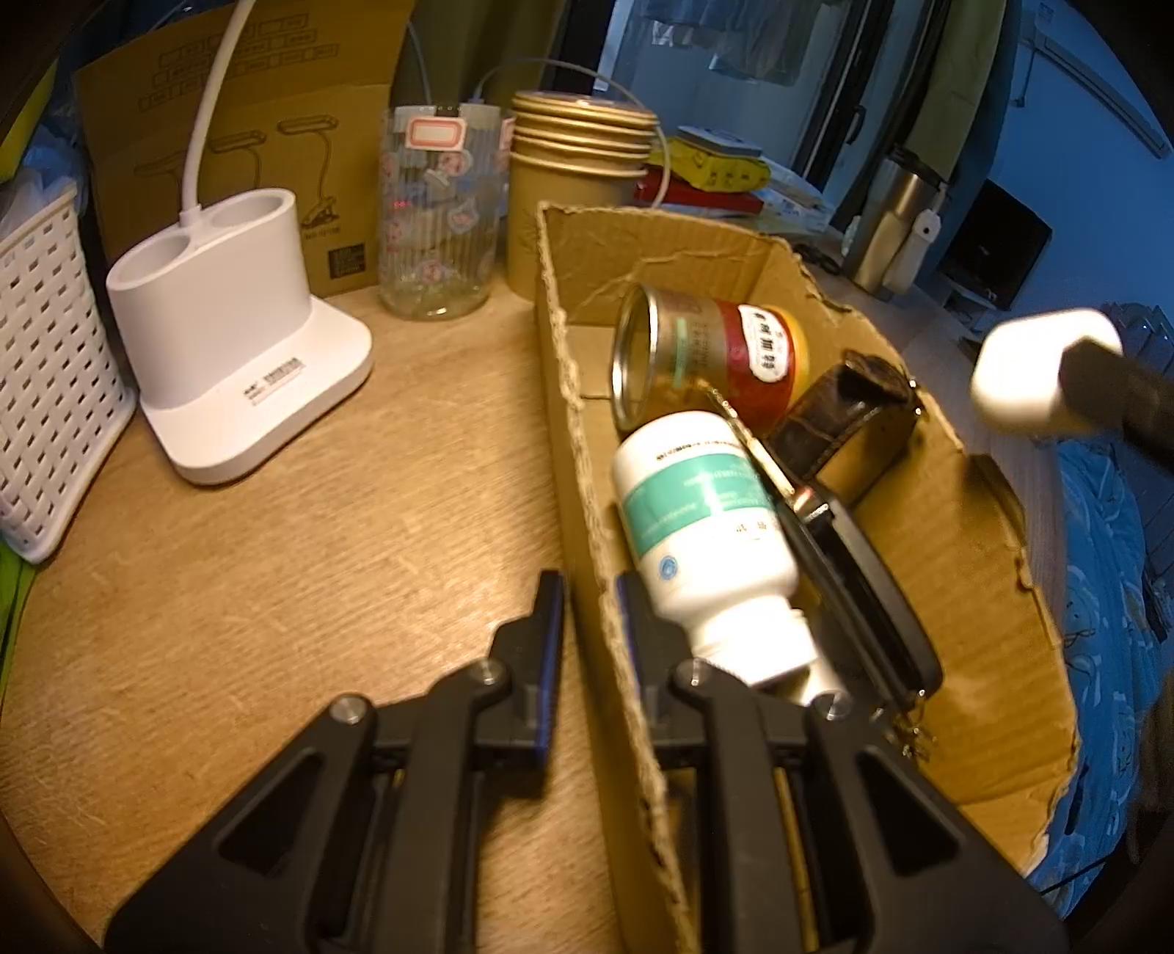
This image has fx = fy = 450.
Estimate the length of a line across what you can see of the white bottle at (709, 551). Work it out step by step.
True size ≈ 3.7 cm
Opposite edges: (643, 579), (778, 524)
Apparent size = √((778 − 643)² + (579 − 524)²) = 146 px
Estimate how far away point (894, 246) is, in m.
0.330
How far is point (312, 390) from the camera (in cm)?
14.9
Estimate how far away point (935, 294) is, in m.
0.883
